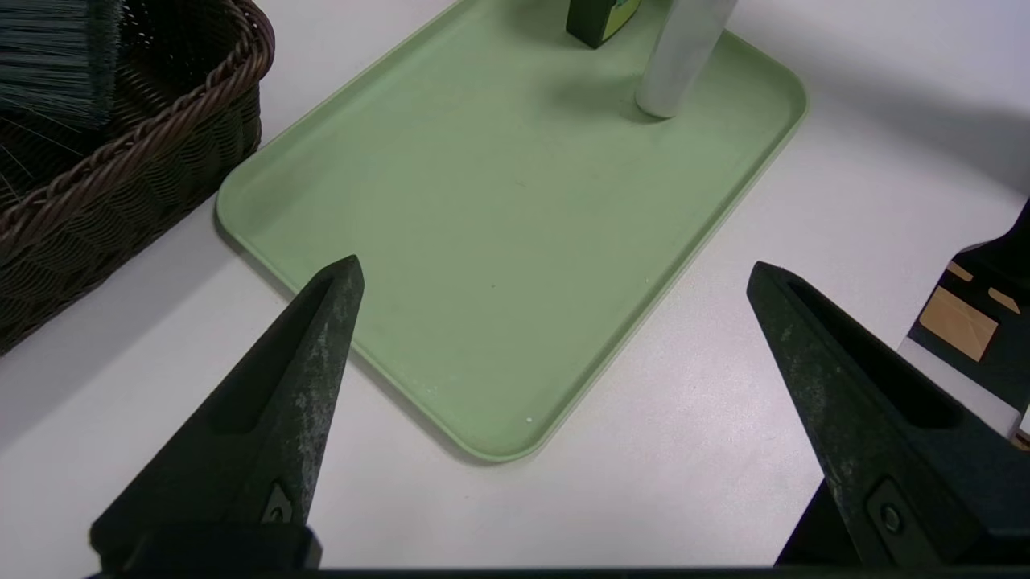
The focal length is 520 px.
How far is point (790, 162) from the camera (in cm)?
38.9
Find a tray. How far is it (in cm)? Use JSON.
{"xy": [524, 203], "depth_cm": 36.0}
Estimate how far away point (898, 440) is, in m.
0.075
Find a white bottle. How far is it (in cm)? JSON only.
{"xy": [695, 22], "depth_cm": 31.5}
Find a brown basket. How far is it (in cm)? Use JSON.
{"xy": [198, 45], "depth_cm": 33.5}
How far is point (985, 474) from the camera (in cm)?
6.8
